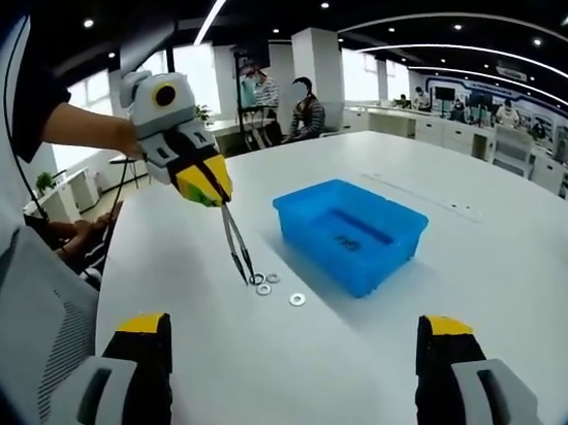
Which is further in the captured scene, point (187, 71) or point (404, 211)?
point (187, 71)

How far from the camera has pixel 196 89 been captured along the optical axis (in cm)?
358.9

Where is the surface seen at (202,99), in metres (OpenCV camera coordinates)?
(-1.644, -2.265, 3.737)

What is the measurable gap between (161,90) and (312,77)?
4333 mm

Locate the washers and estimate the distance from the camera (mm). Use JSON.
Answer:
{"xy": [264, 289], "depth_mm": 223}

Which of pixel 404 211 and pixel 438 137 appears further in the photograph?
pixel 438 137

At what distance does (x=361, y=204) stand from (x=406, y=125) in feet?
11.39

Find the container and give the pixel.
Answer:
(378, 251)

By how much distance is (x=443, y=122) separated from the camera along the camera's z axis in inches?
71.26

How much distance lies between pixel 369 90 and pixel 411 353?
247.27 inches

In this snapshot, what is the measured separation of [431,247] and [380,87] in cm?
650.5

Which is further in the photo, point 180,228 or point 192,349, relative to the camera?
point 180,228

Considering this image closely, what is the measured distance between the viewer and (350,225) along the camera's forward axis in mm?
308

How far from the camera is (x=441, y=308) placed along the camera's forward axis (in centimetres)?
15.9

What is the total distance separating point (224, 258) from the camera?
27.5 centimetres

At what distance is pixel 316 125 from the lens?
83.43 inches

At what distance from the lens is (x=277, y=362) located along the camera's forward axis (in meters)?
0.15

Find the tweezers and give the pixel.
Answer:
[237,240]

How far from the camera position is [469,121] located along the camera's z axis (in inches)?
144.55

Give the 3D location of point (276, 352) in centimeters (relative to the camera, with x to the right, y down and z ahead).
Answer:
(-0.8, 11.7, 15.6)
